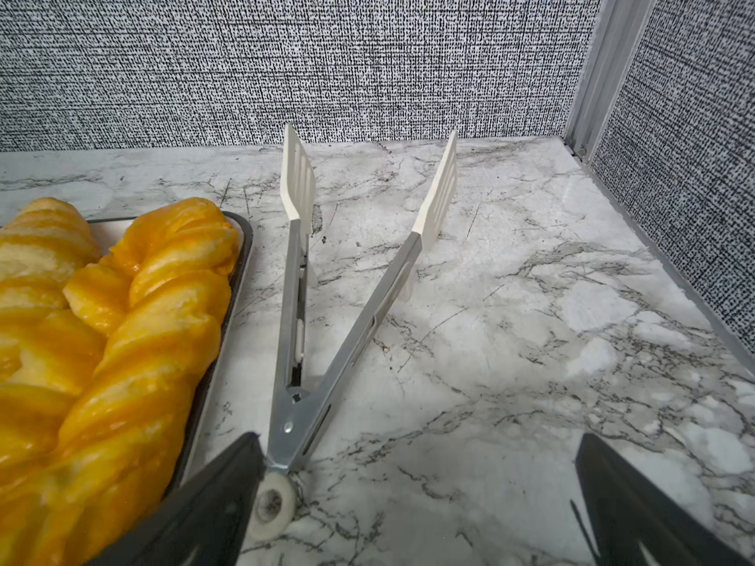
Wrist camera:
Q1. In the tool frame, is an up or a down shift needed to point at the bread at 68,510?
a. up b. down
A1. b. down

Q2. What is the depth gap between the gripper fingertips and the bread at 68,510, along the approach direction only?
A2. 5 millimeters

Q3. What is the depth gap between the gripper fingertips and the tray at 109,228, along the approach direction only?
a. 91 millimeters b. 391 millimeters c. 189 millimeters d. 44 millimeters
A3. c. 189 millimeters

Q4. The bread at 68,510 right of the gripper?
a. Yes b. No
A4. b. No

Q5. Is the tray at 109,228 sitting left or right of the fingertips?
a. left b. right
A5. a. left

